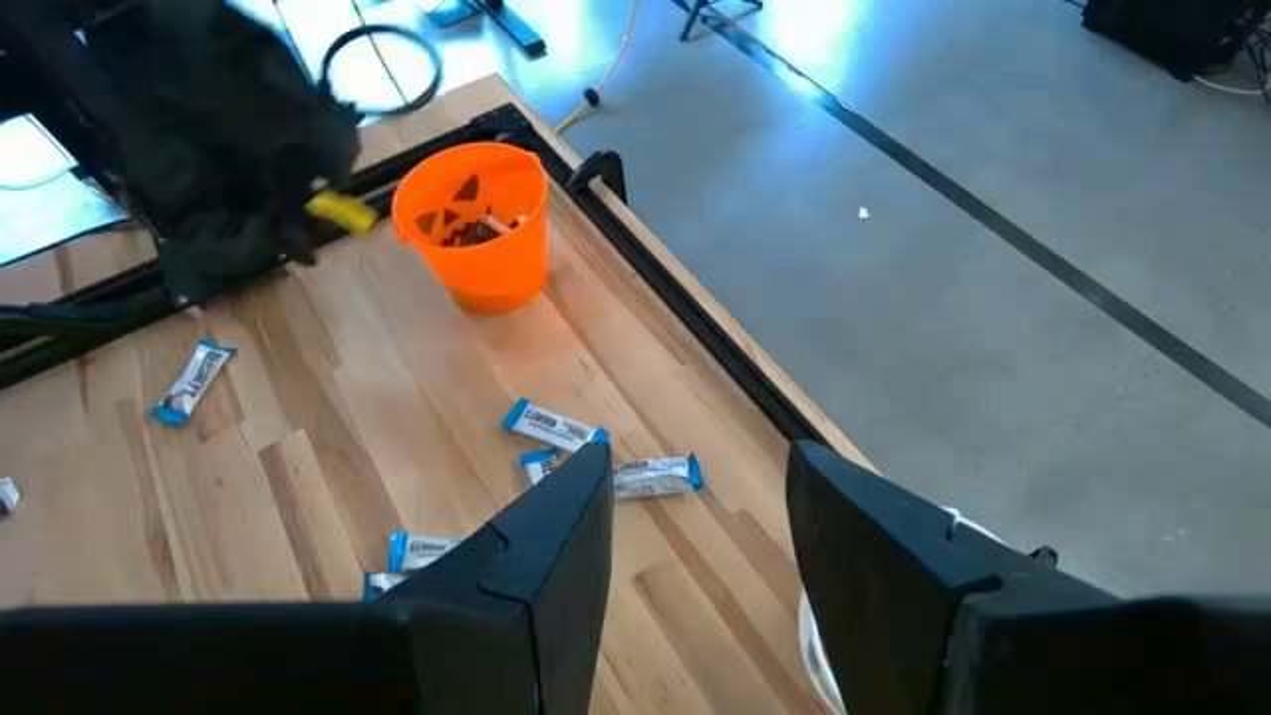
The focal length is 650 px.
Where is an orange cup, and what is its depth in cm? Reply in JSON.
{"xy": [473, 219], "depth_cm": 69.6}
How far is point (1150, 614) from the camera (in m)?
0.039
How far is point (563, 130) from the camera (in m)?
2.223
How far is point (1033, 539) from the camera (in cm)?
137.5
